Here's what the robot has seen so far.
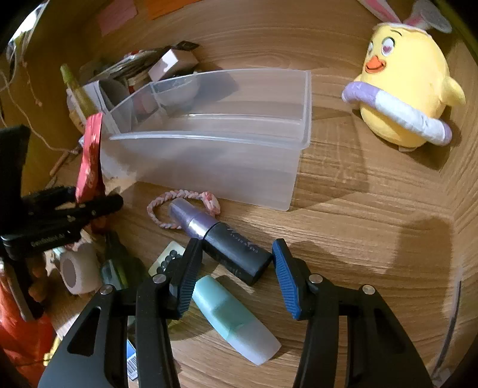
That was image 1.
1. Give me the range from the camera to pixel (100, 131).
13.2 centimetres
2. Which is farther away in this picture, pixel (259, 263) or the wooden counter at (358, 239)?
the wooden counter at (358, 239)
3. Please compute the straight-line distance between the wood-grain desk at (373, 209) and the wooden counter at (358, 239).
3.8 centimetres
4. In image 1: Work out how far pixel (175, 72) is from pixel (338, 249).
37.0 centimetres
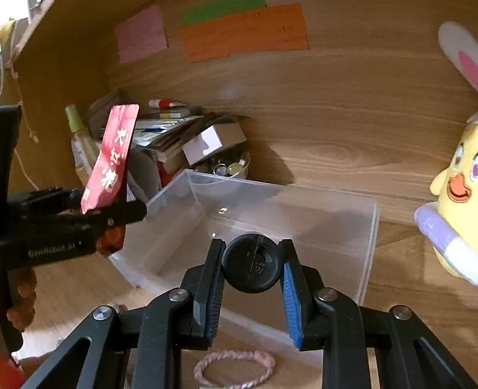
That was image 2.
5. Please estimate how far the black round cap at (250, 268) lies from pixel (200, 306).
3.4 centimetres
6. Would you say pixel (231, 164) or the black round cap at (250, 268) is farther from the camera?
pixel (231, 164)
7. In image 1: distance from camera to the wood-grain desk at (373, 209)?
13.6 centimetres
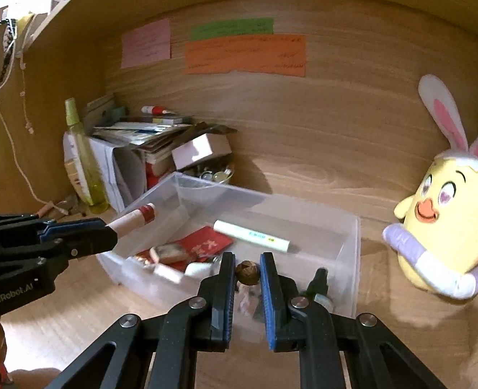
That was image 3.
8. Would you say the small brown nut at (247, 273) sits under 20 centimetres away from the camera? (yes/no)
yes
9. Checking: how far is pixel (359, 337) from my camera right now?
5.6 centimetres
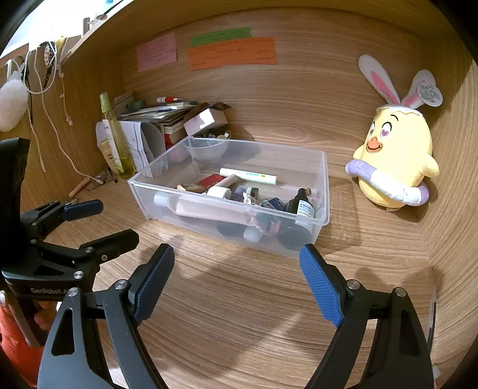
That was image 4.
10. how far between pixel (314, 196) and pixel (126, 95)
55.6 centimetres
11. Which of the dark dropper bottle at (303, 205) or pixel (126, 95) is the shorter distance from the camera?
the dark dropper bottle at (303, 205)
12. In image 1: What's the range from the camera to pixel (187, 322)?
10.8 centimetres
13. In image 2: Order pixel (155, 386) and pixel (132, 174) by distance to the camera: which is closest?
pixel (155, 386)
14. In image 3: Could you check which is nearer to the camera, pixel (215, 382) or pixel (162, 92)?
pixel (215, 382)
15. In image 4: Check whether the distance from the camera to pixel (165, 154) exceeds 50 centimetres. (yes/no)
no
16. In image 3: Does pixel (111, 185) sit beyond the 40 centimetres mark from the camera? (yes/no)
no
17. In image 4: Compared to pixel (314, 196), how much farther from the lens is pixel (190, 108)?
7.8 centimetres
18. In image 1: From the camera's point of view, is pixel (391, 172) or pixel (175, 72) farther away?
pixel (175, 72)
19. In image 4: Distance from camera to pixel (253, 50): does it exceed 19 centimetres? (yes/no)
yes
